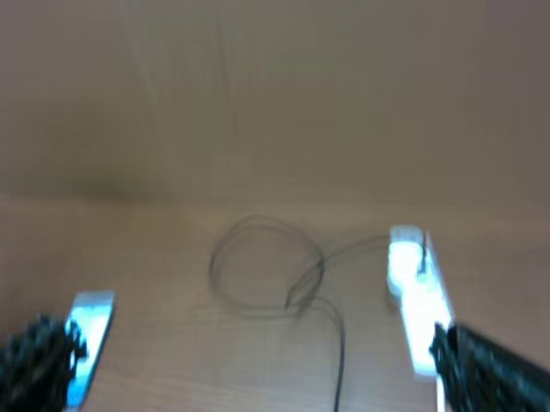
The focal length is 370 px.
Input: depth from camera for the surface at (x=37, y=252)
Report lengths in centimetres. Just the number.
Output: 73.4
Input: depth from camera for the surface at (x=306, y=262)
Report lengths in centimetres. Just the number.
Output: 65.0
Input: depth from camera for the surface at (x=42, y=334)
Report lengths in centimetres. Just the number.
Output: 7.9
Input: depth from camera for the surface at (x=476, y=81)
Report lengths in centimetres. Just the number.
Output: 55.0
Input: depth from camera for the surface at (x=334, y=325)
Report lengths in centimetres. Just the number.
Output: 56.2
